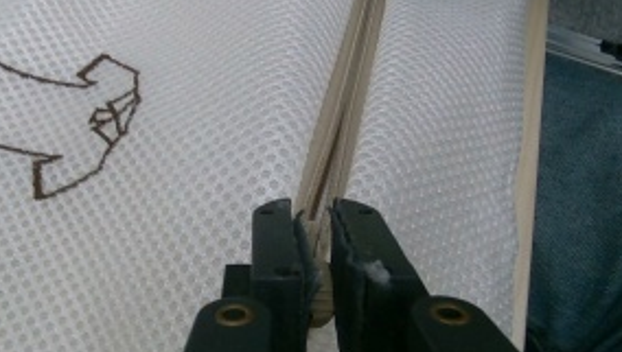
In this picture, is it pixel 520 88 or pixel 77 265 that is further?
pixel 520 88

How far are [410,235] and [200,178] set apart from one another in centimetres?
7.1

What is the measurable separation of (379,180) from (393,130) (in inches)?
0.87

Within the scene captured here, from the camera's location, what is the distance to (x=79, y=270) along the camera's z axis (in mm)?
140

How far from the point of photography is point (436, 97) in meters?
0.18

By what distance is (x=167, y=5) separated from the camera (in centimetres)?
20.3

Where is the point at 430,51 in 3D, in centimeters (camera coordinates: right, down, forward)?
(4.7, -5.0, 19.8)

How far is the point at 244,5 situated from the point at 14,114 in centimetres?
10.2

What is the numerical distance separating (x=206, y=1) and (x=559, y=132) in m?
0.20

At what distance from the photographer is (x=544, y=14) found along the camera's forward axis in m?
0.24

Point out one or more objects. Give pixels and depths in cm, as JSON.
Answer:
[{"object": "zipper", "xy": [347, 86], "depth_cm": 18.7}]

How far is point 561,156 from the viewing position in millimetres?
272

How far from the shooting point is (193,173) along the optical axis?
159 millimetres

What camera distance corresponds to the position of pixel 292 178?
6.33 inches

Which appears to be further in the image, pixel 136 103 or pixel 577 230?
pixel 577 230

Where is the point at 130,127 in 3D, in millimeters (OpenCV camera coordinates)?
(-65, -17, 168)

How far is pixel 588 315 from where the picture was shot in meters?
0.26

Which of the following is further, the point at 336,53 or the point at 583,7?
the point at 583,7
